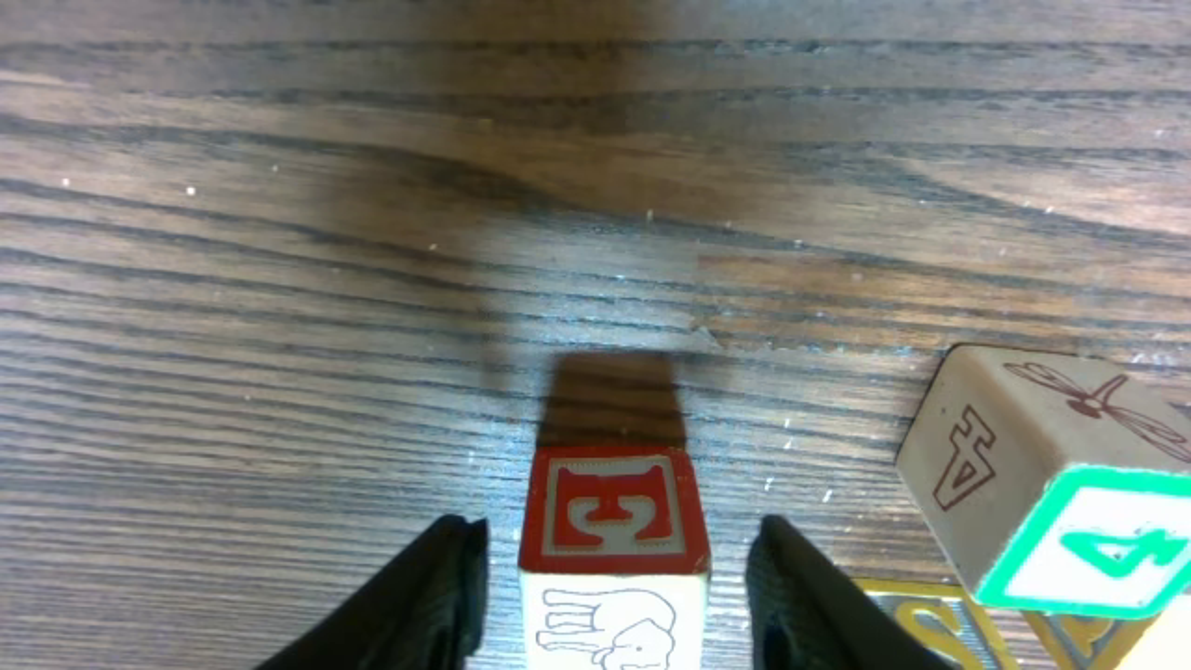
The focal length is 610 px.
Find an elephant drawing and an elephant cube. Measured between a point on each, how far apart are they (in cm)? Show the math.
Elephant drawing: at (615, 624), depth ≈ 9.3 cm
Elephant cube: at (615, 538), depth ≈ 9.5 cm
Offset in the image plane ≈ 1.2 cm
Depth offset = 9.5 - 9.3 = 0.2 cm
Distance = √(offset in the image plane² + depth offset²) = √(1.2² + 0.2²) = 1.2 cm
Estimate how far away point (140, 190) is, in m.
0.093
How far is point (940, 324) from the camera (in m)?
0.103
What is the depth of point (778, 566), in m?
0.079
